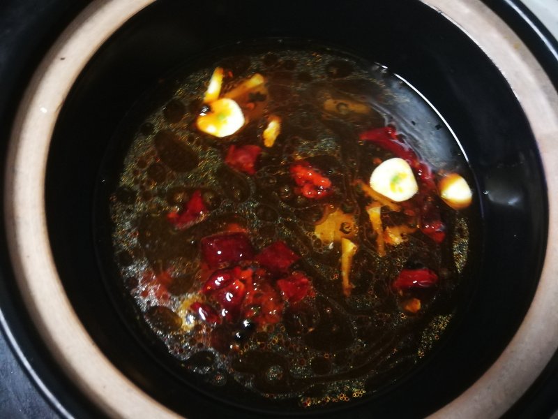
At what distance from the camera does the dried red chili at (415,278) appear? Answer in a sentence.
The distance between the lens and the dried red chili at (415,278) is 31.5 cm.
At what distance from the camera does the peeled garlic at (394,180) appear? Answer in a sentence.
The distance between the lens and the peeled garlic at (394,180) is 32.5 cm.
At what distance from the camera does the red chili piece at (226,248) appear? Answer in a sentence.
The distance between the lens and the red chili piece at (226,248) is 30.9 cm.
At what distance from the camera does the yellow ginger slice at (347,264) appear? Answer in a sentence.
The distance between the lens and the yellow ginger slice at (347,264) is 31.3 cm.
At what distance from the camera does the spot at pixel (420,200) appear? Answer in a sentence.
The distance between the lens and the spot at pixel (420,200) is 32.5 cm.
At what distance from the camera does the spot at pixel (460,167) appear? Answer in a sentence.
The distance between the lens and the spot at pixel (460,167) is 33.5 cm.
